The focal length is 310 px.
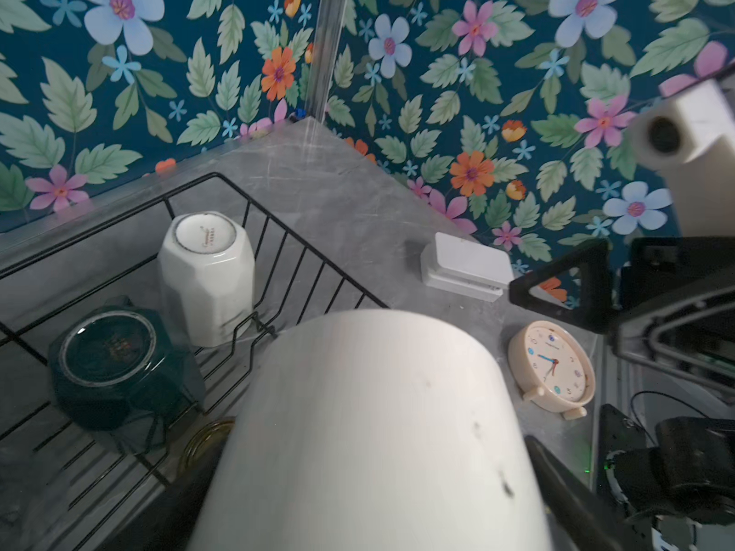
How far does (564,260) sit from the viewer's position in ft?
0.713

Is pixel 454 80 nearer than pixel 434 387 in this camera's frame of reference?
No

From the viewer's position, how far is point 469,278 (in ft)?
1.555

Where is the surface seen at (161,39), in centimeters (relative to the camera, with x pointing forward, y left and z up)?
(39.1, 25.1, 27.2)

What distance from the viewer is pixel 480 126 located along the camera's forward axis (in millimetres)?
554

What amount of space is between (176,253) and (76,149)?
0.268m

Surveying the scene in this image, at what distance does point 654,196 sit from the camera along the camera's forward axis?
0.473 metres

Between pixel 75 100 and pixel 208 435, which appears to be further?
pixel 75 100

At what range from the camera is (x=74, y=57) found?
0.333 m

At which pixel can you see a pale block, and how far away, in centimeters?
(466, 267), 47.1 centimeters

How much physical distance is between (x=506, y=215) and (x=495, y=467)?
0.635m

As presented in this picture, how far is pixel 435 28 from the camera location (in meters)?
0.509

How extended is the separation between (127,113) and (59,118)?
0.070 meters

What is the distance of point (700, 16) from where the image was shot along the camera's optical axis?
1.172ft

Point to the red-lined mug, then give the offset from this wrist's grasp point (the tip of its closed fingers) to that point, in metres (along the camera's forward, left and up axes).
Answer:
(375,430), offset (-0.035, 0.001, 0.024)

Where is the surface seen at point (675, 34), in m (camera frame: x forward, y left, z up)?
(0.375, -0.387, 0.282)

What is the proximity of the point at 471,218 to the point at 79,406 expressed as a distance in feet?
2.123

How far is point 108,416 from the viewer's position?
193mm

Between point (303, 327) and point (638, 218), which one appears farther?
point (638, 218)
